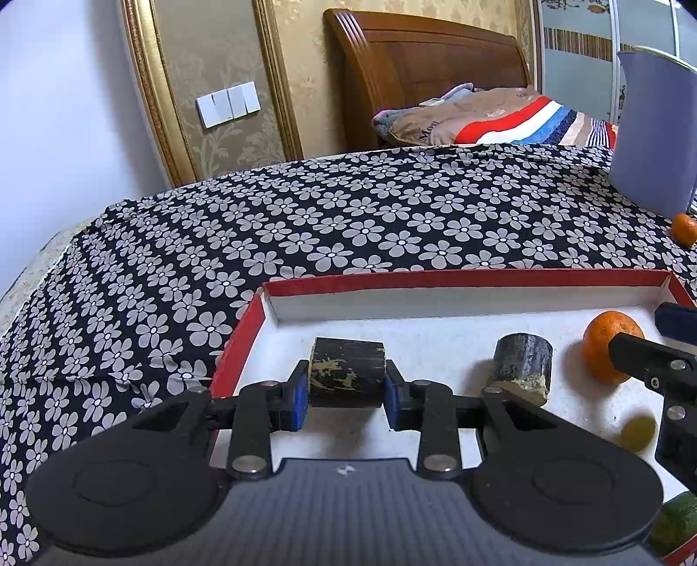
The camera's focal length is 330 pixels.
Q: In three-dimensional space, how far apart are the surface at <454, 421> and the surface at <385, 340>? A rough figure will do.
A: approximately 12 centimetres
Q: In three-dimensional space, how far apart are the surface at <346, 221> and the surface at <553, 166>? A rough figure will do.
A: approximately 34 centimetres
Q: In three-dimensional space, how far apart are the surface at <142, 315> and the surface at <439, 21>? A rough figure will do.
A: approximately 166 centimetres
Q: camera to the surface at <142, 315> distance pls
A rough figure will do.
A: approximately 26 centimetres
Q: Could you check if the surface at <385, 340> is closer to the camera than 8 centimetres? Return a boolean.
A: false
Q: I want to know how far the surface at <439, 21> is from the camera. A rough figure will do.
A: approximately 110 centimetres
